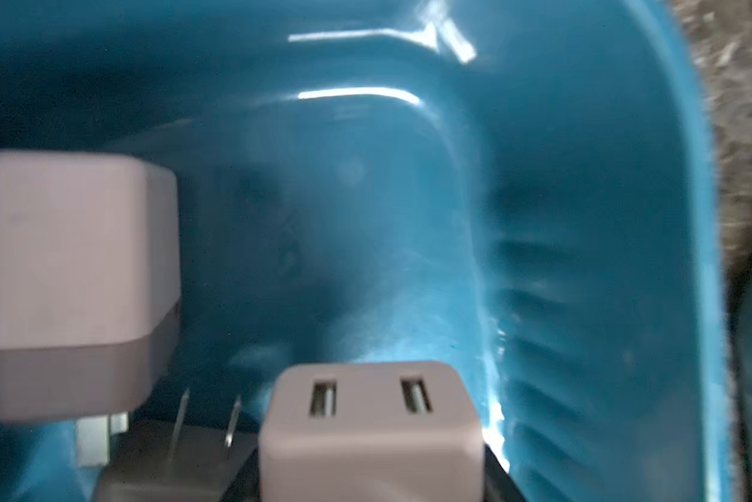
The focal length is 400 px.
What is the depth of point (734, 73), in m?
0.16
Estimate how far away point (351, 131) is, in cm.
12.0
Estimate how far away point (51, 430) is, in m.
0.11
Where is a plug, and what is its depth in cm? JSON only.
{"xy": [372, 433], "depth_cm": 6.9}
